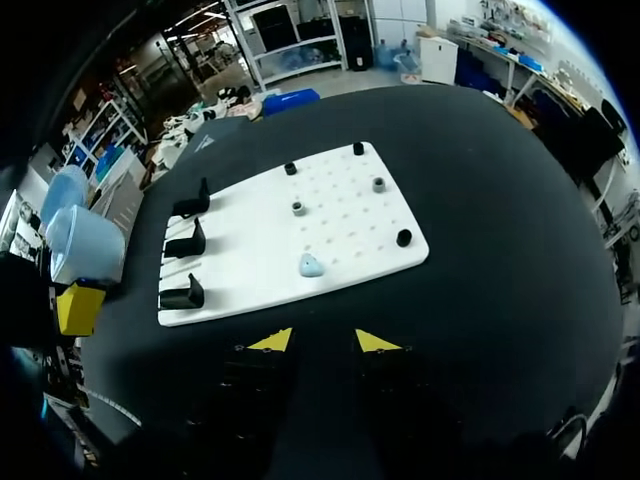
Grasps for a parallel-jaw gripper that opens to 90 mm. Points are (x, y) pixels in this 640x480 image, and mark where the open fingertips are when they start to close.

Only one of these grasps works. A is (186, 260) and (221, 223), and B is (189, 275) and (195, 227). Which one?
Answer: B

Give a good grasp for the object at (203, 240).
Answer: [[169, 261], [219, 238]]

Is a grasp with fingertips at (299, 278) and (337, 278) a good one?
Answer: Yes

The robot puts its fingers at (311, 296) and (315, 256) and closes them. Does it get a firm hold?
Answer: Yes

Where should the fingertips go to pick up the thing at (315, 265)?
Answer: [[297, 290], [335, 263]]

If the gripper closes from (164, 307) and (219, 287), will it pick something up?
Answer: Yes

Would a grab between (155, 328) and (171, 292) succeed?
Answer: No

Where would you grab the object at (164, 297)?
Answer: [[188, 280], [190, 321]]

